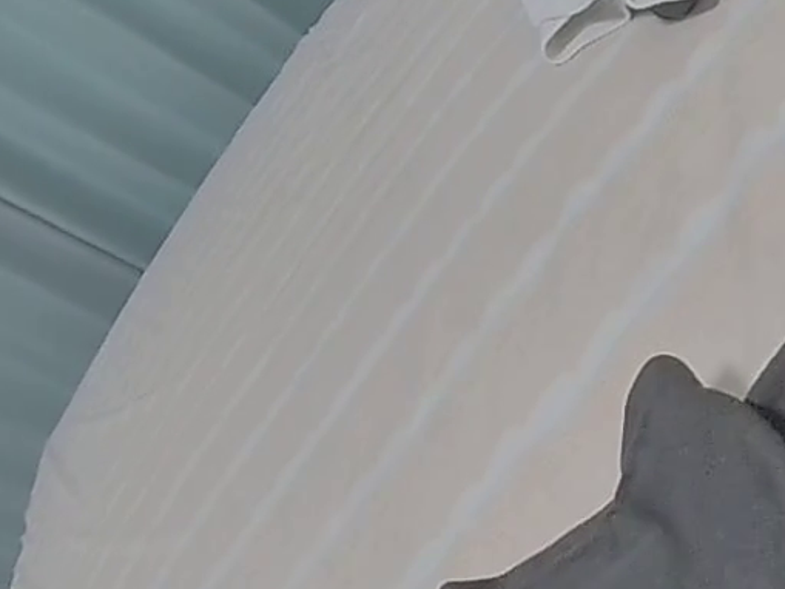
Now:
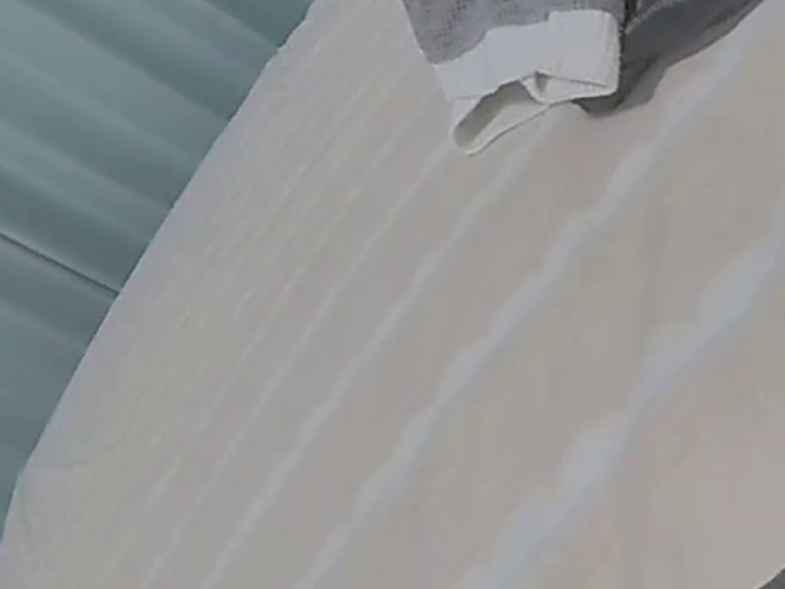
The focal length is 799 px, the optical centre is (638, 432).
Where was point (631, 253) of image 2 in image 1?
[717, 98]
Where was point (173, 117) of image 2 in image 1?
[197, 100]
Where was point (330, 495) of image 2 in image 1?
[458, 316]
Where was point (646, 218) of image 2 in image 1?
[726, 75]
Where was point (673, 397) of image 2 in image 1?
[762, 171]
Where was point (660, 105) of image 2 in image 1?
[725, 8]
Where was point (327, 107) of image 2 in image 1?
[387, 59]
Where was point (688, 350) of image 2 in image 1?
[770, 144]
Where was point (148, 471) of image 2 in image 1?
[230, 374]
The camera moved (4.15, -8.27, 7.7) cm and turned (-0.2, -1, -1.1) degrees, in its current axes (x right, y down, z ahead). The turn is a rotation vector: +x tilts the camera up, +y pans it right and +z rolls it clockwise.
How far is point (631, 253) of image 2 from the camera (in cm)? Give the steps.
Match in image 1: (717, 98)
Lens distortion: too large to triangulate
Estimated depth ≈ 23.0 cm
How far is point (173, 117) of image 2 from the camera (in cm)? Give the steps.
Match in image 1: (197, 100)
Lens distortion: too large to triangulate
Estimated depth ≈ 130.4 cm
